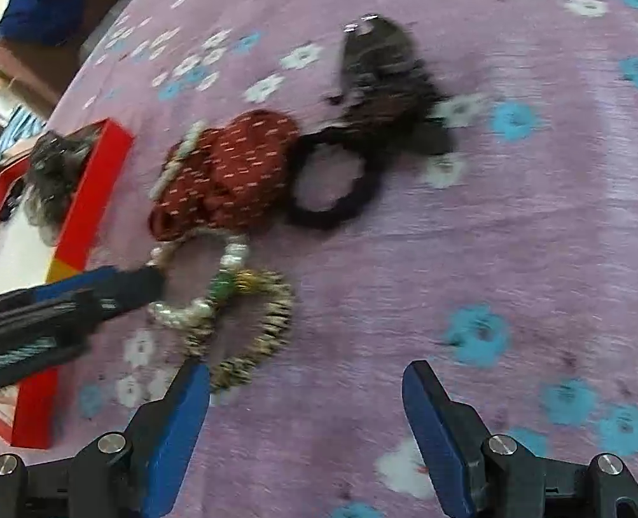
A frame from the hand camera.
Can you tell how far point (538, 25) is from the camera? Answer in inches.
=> around 6.5 inches
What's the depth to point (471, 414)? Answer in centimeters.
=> around 8.4 centimeters
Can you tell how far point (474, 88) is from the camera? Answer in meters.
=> around 0.169 meters
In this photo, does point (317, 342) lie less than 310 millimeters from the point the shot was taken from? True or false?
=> true
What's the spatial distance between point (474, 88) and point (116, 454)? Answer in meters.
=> around 0.200 meters
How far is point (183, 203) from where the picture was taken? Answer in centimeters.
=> around 18.1 centimeters
